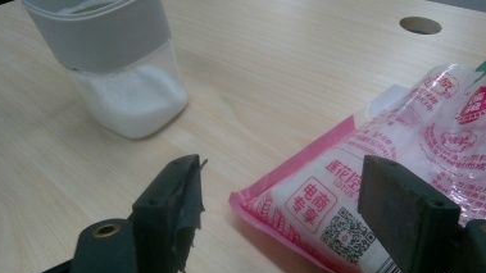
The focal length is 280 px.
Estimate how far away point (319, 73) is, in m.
0.290
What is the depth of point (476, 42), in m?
0.322
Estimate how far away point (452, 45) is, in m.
0.319
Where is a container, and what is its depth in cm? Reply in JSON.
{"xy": [123, 71], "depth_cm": 18.9}
